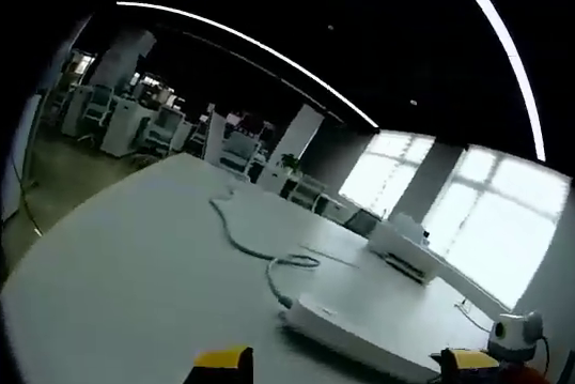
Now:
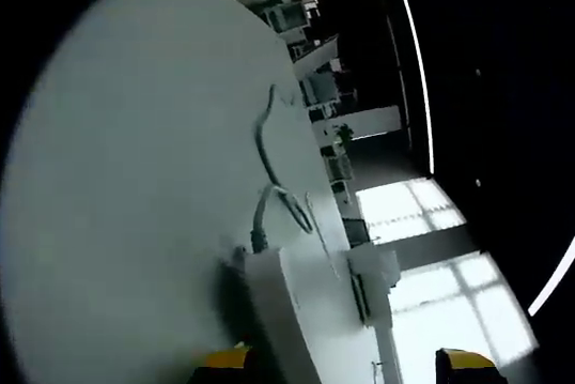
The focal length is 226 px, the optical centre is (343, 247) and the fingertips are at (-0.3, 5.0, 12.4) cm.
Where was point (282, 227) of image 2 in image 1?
[295, 280]
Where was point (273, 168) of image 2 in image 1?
[260, 252]
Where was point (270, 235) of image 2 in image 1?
[289, 293]
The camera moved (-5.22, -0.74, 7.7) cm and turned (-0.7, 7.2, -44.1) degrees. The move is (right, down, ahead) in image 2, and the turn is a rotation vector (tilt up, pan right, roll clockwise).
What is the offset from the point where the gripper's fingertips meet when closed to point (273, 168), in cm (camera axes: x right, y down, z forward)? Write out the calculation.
Match in image 1: (260, 252)
Lens distortion: too large to triangulate
Estimated depth ~ 26.9 cm
Right of the camera ~ -9.1 cm
Down from the camera ~ -10.2 cm
Offset = (right, down, depth) - fingertips = (-9.1, -10.2, 26.9) - (-0.3, 5.0, 12.4) = (-8.8, -15.2, 14.5) cm
Between the fingers? no
